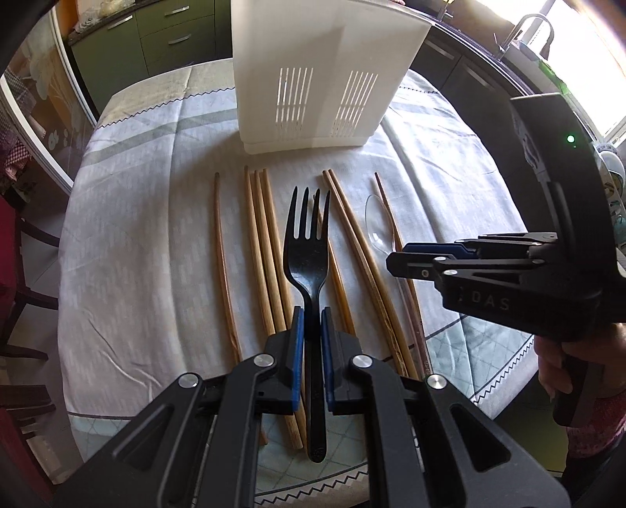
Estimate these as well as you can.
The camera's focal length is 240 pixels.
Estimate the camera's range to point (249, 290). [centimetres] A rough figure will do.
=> 17 centimetres.
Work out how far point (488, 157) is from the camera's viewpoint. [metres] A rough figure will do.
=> 0.29 metres.
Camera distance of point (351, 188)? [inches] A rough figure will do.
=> 9 inches.
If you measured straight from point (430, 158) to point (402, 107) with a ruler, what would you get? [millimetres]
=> 102 millimetres.
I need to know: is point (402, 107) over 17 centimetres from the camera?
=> Yes.
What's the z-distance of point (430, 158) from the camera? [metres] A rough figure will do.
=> 0.25 metres.
